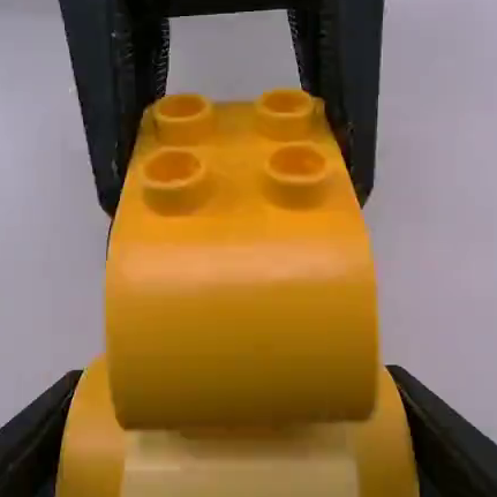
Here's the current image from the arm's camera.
**Where along the depth axis is the yellow block near (241,287), counting from the camera?**
54 mm

**What's the grasp width for the yellow block near (241,287)?**
32 mm

